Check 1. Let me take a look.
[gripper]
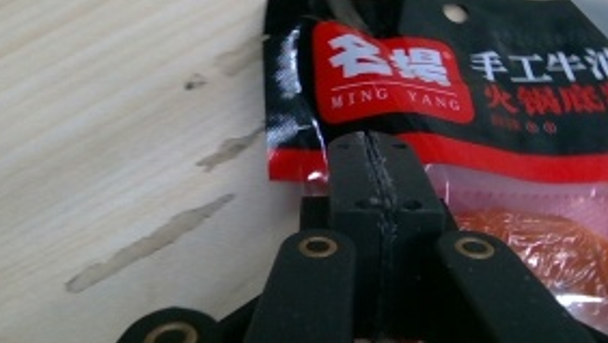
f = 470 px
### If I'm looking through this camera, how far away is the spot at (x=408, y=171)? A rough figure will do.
9 centimeters.

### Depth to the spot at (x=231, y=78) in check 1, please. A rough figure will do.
14 centimeters.

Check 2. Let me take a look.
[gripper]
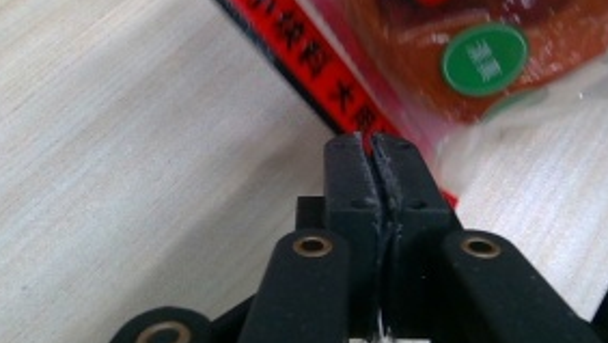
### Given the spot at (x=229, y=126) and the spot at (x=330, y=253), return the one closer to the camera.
The spot at (x=330, y=253).

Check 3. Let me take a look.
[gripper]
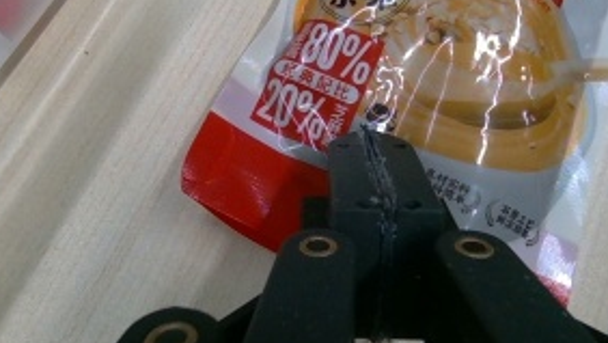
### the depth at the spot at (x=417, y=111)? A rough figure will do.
10 centimeters.

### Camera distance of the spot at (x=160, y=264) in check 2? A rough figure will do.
13 centimeters.

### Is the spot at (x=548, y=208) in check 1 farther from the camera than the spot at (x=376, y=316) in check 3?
Yes.

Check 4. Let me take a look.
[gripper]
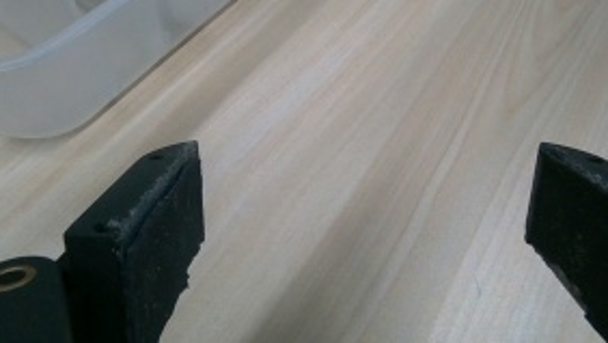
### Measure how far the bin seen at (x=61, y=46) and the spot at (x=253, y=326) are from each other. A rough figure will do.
10 centimeters.

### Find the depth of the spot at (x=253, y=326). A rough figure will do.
15 centimeters.

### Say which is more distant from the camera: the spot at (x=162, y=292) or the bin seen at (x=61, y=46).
The bin seen at (x=61, y=46).

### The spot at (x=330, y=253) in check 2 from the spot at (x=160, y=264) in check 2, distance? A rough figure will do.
7 centimeters.

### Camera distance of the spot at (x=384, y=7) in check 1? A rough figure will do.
14 centimeters.

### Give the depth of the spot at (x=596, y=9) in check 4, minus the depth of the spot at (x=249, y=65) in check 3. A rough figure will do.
12 centimeters.

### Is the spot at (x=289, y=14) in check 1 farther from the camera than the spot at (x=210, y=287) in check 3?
Yes.

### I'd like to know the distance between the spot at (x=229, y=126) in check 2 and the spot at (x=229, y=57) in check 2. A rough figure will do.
2 centimeters.

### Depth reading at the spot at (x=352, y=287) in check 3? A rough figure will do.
6 centimeters.

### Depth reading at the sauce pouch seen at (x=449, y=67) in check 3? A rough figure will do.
11 centimeters.

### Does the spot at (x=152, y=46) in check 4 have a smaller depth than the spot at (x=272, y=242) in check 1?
No.

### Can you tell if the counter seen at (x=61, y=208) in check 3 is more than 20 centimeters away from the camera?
No.

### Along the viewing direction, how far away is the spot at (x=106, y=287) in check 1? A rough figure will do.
13 centimeters.

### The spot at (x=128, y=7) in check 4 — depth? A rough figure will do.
14 centimeters.

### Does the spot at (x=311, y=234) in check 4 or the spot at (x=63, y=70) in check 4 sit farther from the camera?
The spot at (x=311, y=234) in check 4.

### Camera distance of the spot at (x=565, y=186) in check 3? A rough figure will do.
12 centimeters.

